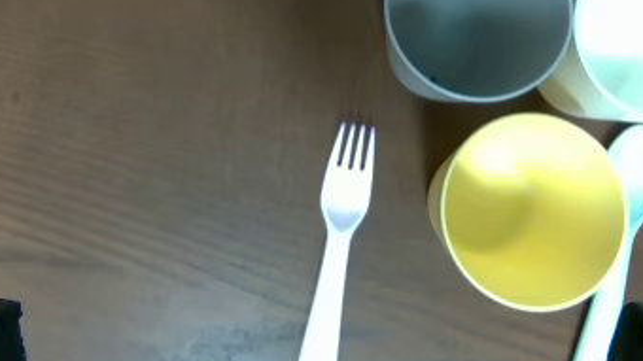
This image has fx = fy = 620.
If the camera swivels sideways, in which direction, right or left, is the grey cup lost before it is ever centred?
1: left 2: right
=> 1: left
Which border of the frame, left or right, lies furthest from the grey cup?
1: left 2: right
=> 1: left
